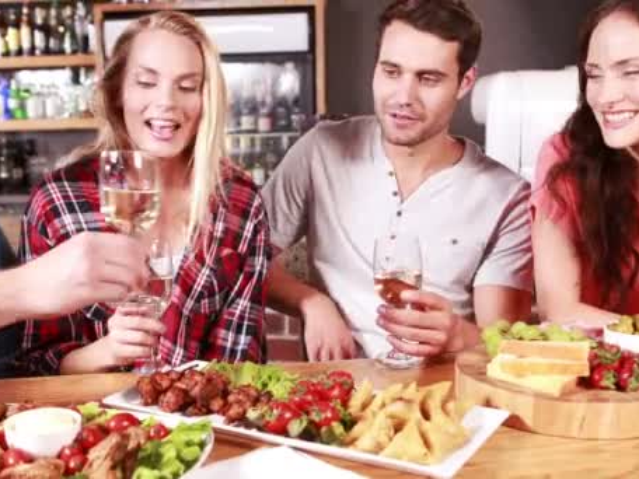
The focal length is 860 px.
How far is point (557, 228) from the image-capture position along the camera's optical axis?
2133 millimetres

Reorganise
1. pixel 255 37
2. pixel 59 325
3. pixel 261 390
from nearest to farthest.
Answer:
pixel 261 390 → pixel 59 325 → pixel 255 37

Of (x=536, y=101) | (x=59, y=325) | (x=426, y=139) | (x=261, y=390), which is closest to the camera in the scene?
(x=261, y=390)

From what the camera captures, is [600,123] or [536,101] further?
[536,101]

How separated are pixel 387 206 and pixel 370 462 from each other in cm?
125

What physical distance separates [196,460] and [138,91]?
115 centimetres

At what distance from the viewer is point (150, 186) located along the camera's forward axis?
4.41 feet

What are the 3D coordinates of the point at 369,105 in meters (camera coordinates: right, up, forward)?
(0.31, 0.84, 5.42)

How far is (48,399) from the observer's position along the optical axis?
1412 millimetres

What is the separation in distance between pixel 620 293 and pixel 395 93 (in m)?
0.75

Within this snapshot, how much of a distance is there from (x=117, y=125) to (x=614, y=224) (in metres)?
1.25

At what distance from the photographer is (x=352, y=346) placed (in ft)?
6.51

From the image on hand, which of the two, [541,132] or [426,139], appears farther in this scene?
[541,132]

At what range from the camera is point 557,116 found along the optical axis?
2886 millimetres

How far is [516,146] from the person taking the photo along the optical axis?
2904mm

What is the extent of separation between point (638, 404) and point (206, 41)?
1292 mm

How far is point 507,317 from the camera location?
230cm

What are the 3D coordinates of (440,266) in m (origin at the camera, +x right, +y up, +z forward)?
(0.32, -0.07, 2.30)

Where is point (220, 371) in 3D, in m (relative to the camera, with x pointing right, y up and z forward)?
(-0.16, -0.22, 1.42)

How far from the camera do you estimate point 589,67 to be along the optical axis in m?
2.10

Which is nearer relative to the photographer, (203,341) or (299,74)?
(203,341)

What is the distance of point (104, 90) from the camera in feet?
6.86

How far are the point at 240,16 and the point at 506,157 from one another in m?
2.44
